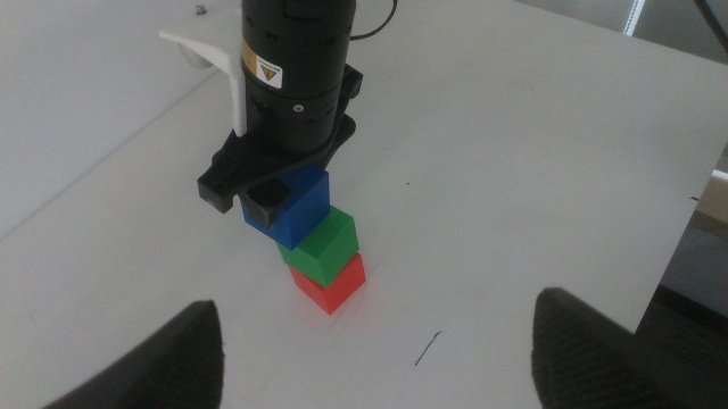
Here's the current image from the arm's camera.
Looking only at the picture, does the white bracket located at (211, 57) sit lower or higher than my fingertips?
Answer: In the picture, the white bracket located at (211, 57) appears higher than the fingertips.
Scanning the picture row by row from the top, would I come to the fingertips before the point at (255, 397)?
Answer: Yes.
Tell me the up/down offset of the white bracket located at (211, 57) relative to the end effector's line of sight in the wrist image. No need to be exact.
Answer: To line the gripper up with the white bracket located at (211, 57) in its own frame, it must move 4 centimetres up.
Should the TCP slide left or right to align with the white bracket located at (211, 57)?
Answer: Compared with the jaws, the white bracket located at (211, 57) is off to the left.
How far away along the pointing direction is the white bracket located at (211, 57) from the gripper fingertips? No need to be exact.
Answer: In the pointing direction, the distance still to close between the jaws and the white bracket located at (211, 57) is 21 centimetres.
